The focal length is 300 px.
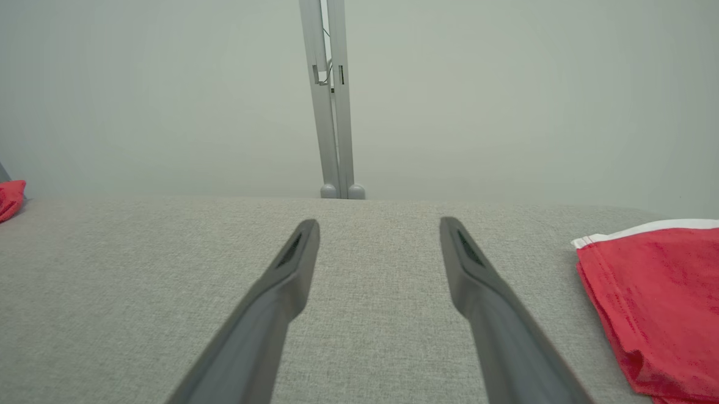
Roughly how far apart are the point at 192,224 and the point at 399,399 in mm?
306

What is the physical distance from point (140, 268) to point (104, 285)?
31 millimetres

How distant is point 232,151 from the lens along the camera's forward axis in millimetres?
721

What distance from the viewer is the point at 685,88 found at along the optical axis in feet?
1.670

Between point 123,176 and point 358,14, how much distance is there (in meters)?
0.733

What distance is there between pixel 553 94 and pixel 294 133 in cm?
52.7

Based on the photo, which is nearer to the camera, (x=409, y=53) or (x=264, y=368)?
(x=264, y=368)

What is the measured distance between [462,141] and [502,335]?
61.5 centimetres

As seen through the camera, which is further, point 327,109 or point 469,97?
point 327,109

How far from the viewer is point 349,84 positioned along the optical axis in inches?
23.95

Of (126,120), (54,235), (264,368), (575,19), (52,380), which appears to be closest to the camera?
(264,368)

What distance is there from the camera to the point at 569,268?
0.912 ft

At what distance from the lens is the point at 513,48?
529 millimetres

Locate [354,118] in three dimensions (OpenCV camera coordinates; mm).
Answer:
(-9, -177, 643)

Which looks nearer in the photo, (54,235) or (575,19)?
(54,235)

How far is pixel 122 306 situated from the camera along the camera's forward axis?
25.6 centimetres

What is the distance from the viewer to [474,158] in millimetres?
643

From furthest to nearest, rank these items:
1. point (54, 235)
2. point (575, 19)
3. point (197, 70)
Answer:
point (197, 70)
point (575, 19)
point (54, 235)

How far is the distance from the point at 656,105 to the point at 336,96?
2.015 feet

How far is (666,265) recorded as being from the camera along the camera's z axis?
22.2 centimetres

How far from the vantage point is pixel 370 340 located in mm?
220

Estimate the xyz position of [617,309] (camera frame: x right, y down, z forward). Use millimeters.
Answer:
(191, 80, 212)

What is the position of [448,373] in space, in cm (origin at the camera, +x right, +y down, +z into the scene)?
(6.0, 11.4, 19.8)
